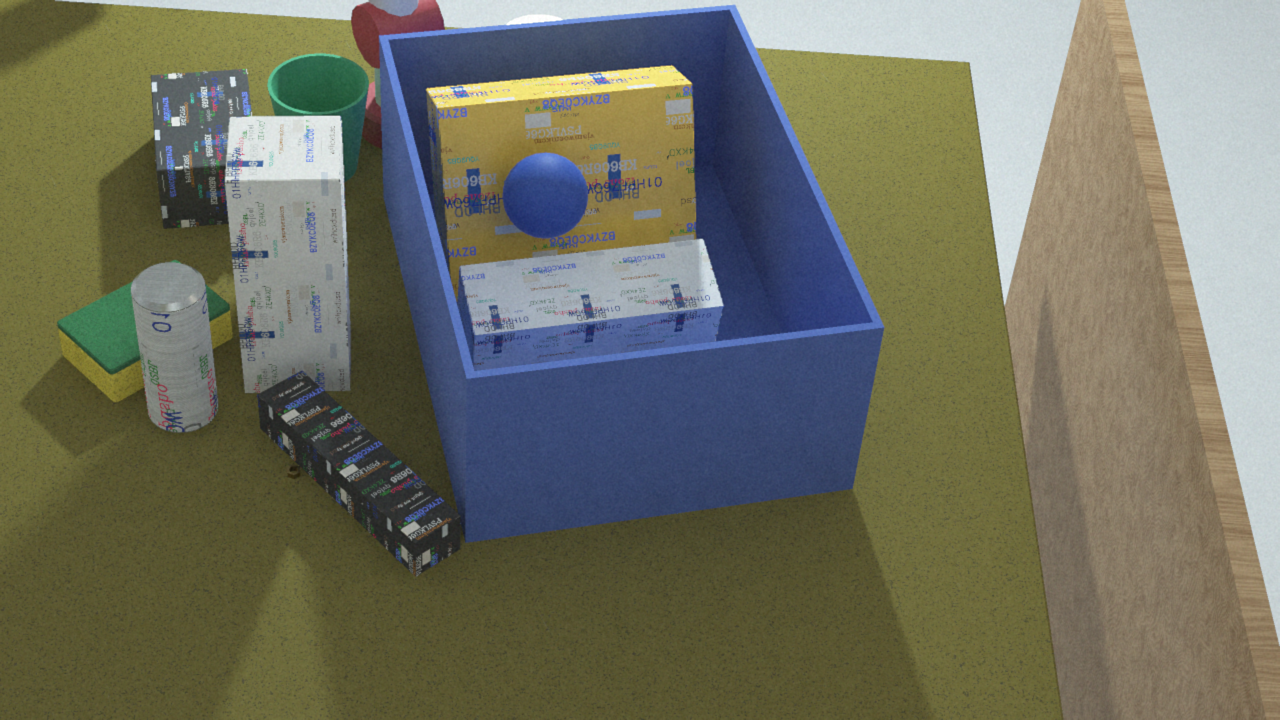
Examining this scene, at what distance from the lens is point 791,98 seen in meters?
1.968

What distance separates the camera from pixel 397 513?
4.987ft

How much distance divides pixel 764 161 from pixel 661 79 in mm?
108

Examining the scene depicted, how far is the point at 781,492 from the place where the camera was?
5.252ft

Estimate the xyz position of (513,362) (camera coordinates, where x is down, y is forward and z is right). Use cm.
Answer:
(0.2, 165.0, -9.9)

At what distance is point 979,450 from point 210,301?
616 millimetres

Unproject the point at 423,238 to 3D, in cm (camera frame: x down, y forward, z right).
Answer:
(-9.1, 158.2, -16.2)

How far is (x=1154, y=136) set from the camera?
1.759 metres

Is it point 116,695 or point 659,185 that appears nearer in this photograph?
point 116,695

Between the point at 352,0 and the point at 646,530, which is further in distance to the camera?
the point at 352,0

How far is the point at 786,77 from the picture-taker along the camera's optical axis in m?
1.991

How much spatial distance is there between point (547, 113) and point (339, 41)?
40.1 cm

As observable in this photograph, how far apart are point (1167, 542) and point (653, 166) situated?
1.628ft

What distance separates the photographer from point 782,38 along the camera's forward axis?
3.264 meters

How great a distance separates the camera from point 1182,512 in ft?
5.072

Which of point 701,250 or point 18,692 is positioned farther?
point 701,250

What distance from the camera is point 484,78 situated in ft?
5.769
